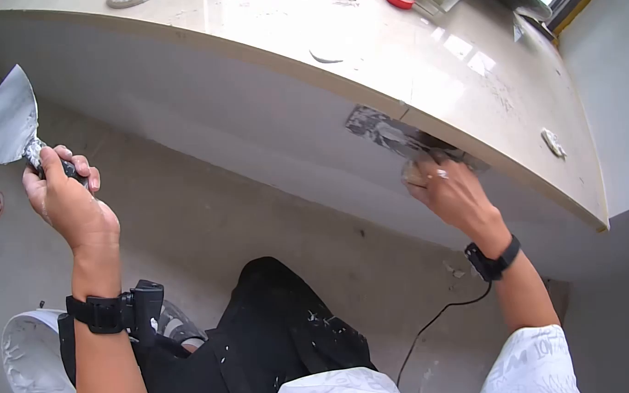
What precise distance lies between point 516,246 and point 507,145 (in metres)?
0.15

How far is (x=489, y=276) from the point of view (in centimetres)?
36.3

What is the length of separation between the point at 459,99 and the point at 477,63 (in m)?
0.13

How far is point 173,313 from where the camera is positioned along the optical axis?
61.6cm

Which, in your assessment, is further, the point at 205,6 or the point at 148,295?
the point at 205,6

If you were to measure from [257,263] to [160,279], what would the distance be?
12.09 inches

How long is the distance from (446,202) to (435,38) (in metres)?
0.27

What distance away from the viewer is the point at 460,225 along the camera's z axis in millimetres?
355

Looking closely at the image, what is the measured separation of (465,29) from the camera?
447 mm

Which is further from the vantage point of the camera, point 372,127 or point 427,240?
point 427,240

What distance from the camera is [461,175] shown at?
0.35m

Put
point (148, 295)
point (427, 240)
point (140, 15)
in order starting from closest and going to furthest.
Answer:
1. point (148, 295)
2. point (140, 15)
3. point (427, 240)

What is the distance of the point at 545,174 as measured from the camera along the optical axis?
362 mm

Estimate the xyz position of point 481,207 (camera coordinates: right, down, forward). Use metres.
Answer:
(0.224, 0.019, 0.335)

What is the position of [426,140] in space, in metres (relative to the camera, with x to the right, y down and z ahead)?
(0.176, -0.084, 0.412)

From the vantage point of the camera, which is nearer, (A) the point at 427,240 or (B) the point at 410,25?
(B) the point at 410,25

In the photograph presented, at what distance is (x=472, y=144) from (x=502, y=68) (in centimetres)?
23.7

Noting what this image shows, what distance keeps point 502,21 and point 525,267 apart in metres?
0.72

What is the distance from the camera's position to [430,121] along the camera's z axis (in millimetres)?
337

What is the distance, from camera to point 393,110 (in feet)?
1.12

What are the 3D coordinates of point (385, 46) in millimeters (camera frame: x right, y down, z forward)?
(102, -210, 350)

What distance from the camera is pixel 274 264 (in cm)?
64.4

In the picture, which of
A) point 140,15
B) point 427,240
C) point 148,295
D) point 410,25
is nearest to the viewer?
point 148,295
